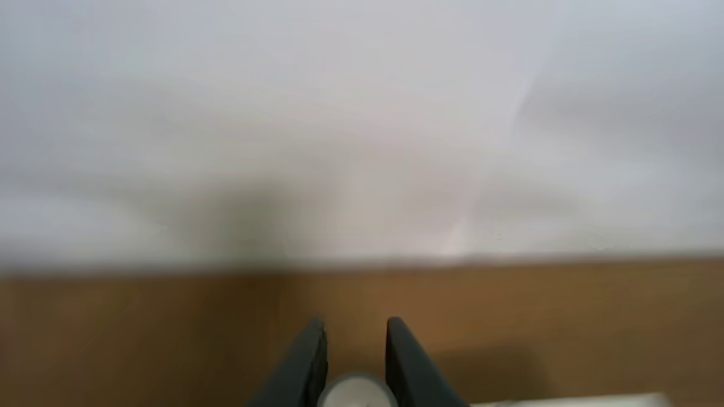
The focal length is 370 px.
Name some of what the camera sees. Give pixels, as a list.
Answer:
- test tube (353, 392)

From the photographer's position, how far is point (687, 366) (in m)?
0.301

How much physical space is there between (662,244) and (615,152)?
17.4 centimetres

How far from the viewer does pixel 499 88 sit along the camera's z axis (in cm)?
21.8

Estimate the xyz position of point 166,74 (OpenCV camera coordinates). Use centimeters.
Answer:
(-9.9, -6.9, 19.2)

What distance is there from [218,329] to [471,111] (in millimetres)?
245

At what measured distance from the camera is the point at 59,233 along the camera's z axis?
0.903 ft

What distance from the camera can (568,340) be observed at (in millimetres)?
307

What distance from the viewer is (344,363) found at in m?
0.277

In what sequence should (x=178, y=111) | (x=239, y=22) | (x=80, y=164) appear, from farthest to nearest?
1. (x=80, y=164)
2. (x=178, y=111)
3. (x=239, y=22)

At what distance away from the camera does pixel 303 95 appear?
20.8 centimetres

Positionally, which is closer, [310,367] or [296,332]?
[310,367]

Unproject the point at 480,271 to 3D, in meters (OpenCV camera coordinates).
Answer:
(0.120, 0.064, 0.348)

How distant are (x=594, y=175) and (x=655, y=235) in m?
0.138

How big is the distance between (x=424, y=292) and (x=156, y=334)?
0.221 metres

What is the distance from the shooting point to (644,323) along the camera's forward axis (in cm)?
32.5

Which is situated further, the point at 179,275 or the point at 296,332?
the point at 179,275

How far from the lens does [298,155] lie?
0.240 m
